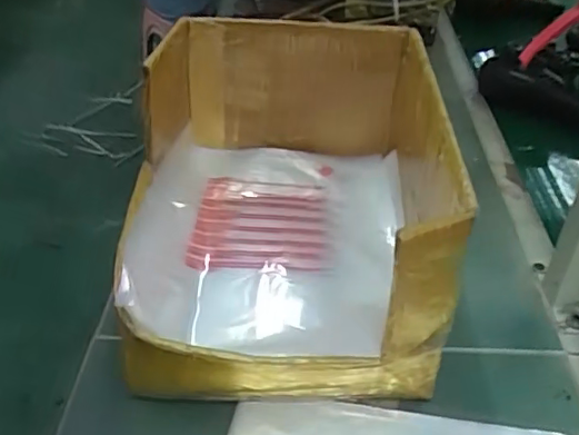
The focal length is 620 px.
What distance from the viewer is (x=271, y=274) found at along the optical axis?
27.57 inches

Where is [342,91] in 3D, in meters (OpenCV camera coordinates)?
(0.072, -0.170, 0.827)

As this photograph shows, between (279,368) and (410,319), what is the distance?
0.13 metres

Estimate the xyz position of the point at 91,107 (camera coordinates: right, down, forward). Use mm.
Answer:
(-701, -393, 2245)

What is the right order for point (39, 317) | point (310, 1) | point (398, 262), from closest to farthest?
point (398, 262) → point (310, 1) → point (39, 317)

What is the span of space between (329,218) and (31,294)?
1.13 metres

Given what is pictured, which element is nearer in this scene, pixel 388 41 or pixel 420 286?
pixel 420 286

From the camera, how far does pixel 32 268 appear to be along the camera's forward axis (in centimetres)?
168.3

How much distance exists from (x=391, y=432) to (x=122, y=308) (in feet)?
0.89

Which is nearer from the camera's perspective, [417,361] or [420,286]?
[420,286]

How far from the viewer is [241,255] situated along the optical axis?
73.1cm

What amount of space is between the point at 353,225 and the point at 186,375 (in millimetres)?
296

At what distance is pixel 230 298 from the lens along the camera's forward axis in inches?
26.03

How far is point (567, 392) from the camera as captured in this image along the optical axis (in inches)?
23.79

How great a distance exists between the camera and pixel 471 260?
787 mm

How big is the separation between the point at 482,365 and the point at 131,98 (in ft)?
5.50

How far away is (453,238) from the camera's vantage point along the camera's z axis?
1.532ft

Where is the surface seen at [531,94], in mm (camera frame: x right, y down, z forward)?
(407, -207, 1008)

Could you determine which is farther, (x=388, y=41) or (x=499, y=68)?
(x=499, y=68)

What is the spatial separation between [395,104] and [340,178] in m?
0.12

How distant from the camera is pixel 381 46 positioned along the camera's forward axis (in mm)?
770

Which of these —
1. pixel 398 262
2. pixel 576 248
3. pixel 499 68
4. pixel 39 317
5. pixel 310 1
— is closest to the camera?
pixel 398 262

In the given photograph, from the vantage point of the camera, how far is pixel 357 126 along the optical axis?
0.86m
